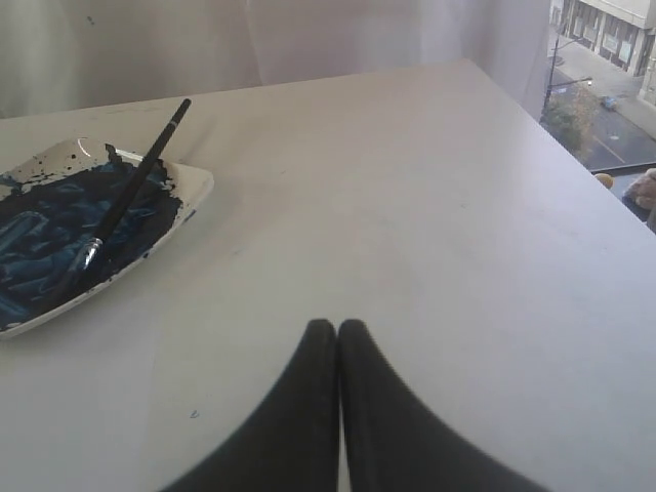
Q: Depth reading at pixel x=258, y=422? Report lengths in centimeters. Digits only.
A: 7.7
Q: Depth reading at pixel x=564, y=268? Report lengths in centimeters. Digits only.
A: 36.5
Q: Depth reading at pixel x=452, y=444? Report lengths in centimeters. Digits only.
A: 7.0
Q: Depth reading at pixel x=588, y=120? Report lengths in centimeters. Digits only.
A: 199.6
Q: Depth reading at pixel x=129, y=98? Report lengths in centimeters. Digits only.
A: 77.4
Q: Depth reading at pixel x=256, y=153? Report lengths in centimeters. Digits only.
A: 54.8
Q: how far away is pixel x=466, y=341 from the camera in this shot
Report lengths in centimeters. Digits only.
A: 31.6
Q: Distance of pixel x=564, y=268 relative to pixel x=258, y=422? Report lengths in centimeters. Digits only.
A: 33.9
